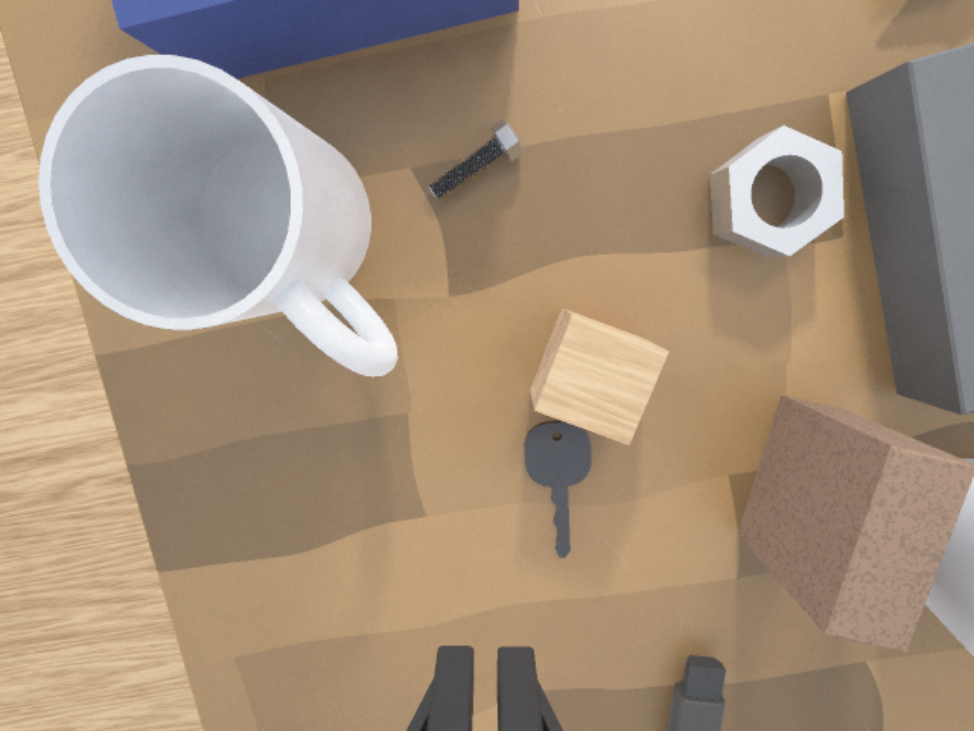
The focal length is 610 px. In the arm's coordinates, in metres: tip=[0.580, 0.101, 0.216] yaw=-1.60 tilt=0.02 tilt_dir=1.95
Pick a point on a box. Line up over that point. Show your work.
Box: at (853, 520)
Spot straight below the gripper: (493, 475)
Gap right in the image ≈ 0.110 m
Gap up in the image ≈ 0.010 m (as if seen from straight overhead; perspective puts the point's pixel below the landing spot)
Image right, in the arm's axes = (cos(yaw), sin(yaw)) = (cos(-1.60), sin(-1.60)) = (-0.029, -1.000)
Image up, in the arm's axes = (-sin(yaw), cos(yaw)) = (1.000, -0.029)
Move = gap right · image right + gap up · image up = 0.110 · (-0.029, -1.000) + 0.010 · (1.000, -0.029) = (0.007, -0.110) m
Target = tip + move = (0.580, 0.101) + (0.007, -0.110) = (0.587, -0.009) m
Length of the move = √(0.007² + (-0.110)²) = 0.110 m
Already lined up (within 0.02 m)? 0.110 ≥ 0.02, so no
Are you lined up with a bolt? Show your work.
Bolt: at (481, 157)
Spot straight below the gripper: (493, 475)
Gap right in the image ≈ -0.005 m
Gap up in the image ≈ 0.124 m
Image right, in the arm's axes = (cos(yaw), sin(yaw)) = (cos(-1.60), sin(-1.60)) = (-0.029, -1.000)
Image up, in the arm's axes = (-sin(yaw), cos(yaw)) = (1.000, -0.029)
Move = gap right · image right + gap up · image up = -0.005 · (-0.029, -1.000) + 0.124 · (1.000, -0.029) = (0.124, 0.001) m
Target = tip + move = (0.580, 0.101) + (0.124, 0.001) = (0.704, 0.102) m
Length of the move = √(0.124² + 0.001²) = 0.124 m
Lined up (within 0.02 m)? 0.124 ≥ 0.02, so no
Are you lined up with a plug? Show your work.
Plug: at (699, 696)
Spot straight below the gripper: (493, 475)
Gap right in the image ≈ 0.087 m
Gap up in the image ≈ -0.093 m
Image right, in the arm's axes = (cos(yaw), sin(yaw)) = (cos(-1.60), sin(-1.60)) = (-0.029, -1.000)
Image up, in the arm's axes = (-sin(yaw), cos(yaw)) = (1.000, -0.029)
Move = gap right · image right + gap up · image up = 0.087 · (-0.029, -1.000) + (-0.093) · (1.000, -0.029) = (-0.096, -0.084) m
Target = tip + move = (0.580, 0.101) + (-0.096, -0.084) = (0.484, 0.017) m
Length of the move = √((-0.096)² + (-0.084)²) = 0.128 m
Lined up (within 0.02 m)? 0.128 ≥ 0.02, so no
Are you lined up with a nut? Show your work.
Nut: at (808, 185)
Spot straight below the gripper: (493, 475)
Gap right in the image ≈ 0.114 m
Gap up in the image ≈ 0.114 m
Image right, in the arm's axes = (cos(yaw), sin(yaw)) = (cos(-1.60), sin(-1.60)) = (-0.029, -1.000)
Image up, in the arm's axes = (-sin(yaw), cos(yaw)) = (1.000, -0.029)
Move = gap right · image right + gap up · image up = 0.114 · (-0.029, -1.000) + 0.114 · (1.000, -0.029) = (0.111, -0.117) m
Target = tip + move = (0.580, 0.101) + (0.111, -0.117) = (0.691, -0.016) m
Length of the move = √(0.111² + (-0.117)²) = 0.161 m
Lined up (within 0.02 m)? 0.161 ≥ 0.02, so no
